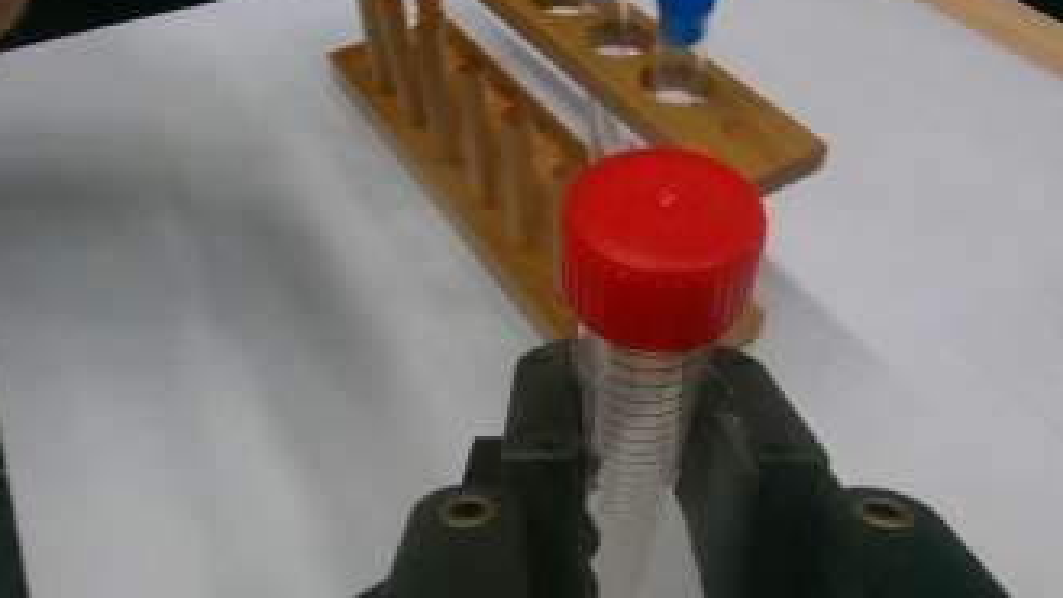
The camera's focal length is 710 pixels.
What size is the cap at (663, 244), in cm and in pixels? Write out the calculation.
Physical span: about 1.9 cm
Edge pixels: (663, 150), (663, 350)
Apparent span = 350 - 150 = 200 px
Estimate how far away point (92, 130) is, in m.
0.327
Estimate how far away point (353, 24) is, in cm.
38.8
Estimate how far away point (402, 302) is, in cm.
26.8
